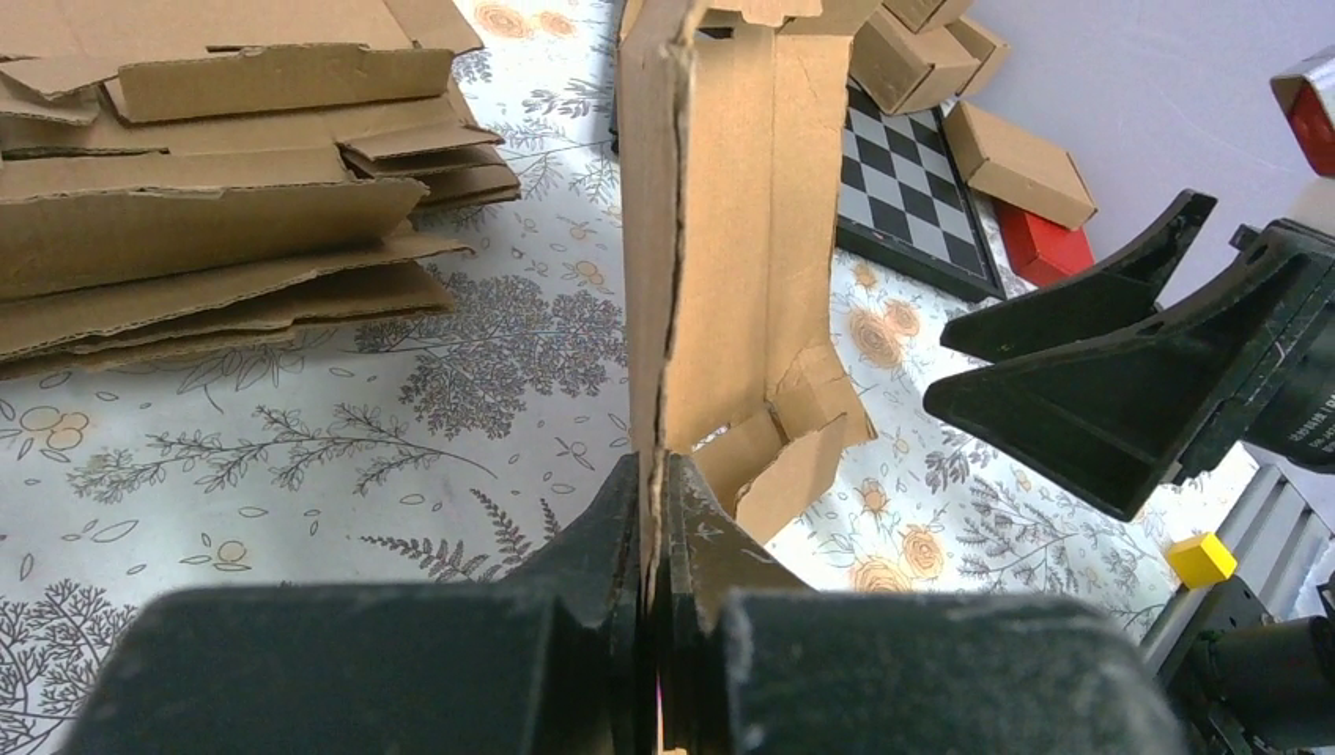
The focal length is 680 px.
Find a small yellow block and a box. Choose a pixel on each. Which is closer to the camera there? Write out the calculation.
Small yellow block: at (1203, 562), depth: about 44.1 cm
Box: at (1013, 164), depth: about 56.1 cm
Depths: 44.1 < 56.1
Closer: small yellow block
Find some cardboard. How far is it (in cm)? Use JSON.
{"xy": [989, 47], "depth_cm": 61.2}
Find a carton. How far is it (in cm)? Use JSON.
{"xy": [734, 103], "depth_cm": 22.8}
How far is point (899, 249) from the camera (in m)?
0.467
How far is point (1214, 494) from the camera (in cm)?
53.3
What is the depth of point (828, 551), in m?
0.329
